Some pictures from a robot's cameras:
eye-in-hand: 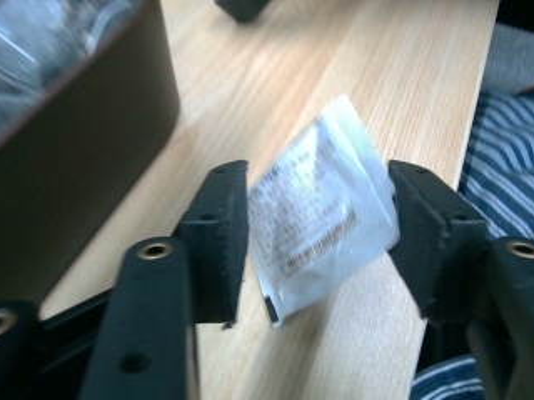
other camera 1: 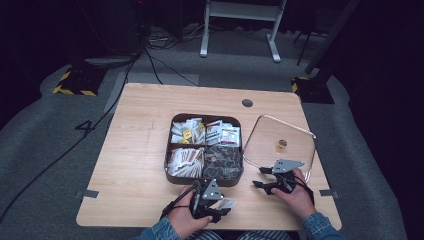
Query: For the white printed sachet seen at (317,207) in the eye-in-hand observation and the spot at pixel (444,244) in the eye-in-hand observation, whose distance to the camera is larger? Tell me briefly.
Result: The white printed sachet seen at (317,207) in the eye-in-hand observation lies farther out.
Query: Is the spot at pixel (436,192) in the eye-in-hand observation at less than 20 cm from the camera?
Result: yes
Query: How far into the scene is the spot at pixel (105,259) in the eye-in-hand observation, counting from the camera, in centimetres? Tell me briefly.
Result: Its depth is about 14.0 cm.
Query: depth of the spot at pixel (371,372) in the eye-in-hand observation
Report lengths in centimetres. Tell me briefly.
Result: About 12.6 cm from the camera.
